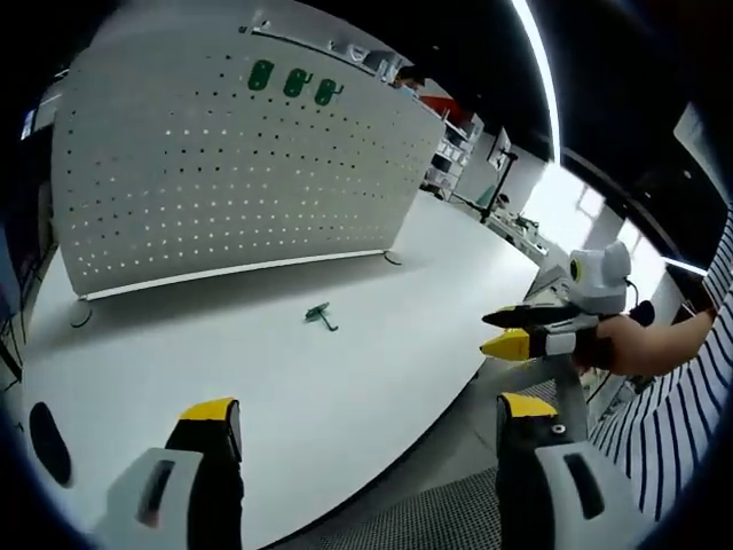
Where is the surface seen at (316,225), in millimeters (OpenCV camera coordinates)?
(-94, -114, 434)

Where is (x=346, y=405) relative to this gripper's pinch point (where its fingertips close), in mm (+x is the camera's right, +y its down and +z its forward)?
(-23, 92, 142)

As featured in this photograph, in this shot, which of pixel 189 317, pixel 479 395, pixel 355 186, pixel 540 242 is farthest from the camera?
pixel 540 242

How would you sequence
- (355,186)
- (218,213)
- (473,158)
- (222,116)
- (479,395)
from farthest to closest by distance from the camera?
(473,158) > (355,186) > (479,395) > (218,213) > (222,116)

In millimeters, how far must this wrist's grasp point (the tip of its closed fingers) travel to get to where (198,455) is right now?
91

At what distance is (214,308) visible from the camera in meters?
0.299

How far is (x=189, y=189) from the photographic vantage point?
23.8 centimetres

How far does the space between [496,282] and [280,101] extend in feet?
2.788

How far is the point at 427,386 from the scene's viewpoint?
13.00 inches

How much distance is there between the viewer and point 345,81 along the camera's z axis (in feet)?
0.871

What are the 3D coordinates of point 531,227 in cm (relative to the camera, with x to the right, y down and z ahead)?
(264.8, -94.7, 315.5)

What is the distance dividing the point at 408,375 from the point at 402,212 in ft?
1.285

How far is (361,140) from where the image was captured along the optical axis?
0.363 meters

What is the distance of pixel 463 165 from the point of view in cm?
384.0

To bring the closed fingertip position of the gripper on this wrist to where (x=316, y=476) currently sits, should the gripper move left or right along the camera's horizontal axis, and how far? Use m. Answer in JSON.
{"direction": "left", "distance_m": 0.048}

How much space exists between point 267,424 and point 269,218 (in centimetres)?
30.0

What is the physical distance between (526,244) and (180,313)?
3.465 m

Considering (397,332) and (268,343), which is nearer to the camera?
(268,343)

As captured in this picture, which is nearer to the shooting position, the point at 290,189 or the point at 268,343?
the point at 268,343

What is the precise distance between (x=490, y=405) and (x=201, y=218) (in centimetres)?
51.3

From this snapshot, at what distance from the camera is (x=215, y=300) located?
1.021 ft

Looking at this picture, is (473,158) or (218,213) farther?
(473,158)

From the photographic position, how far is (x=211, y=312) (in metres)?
0.292

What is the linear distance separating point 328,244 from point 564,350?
0.440 metres

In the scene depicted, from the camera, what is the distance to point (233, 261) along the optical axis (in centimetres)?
36.1

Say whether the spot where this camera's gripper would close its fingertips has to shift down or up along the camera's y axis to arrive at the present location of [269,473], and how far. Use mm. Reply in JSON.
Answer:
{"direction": "down", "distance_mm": 131}

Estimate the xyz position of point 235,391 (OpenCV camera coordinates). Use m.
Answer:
(-0.148, 0.118, 0.224)
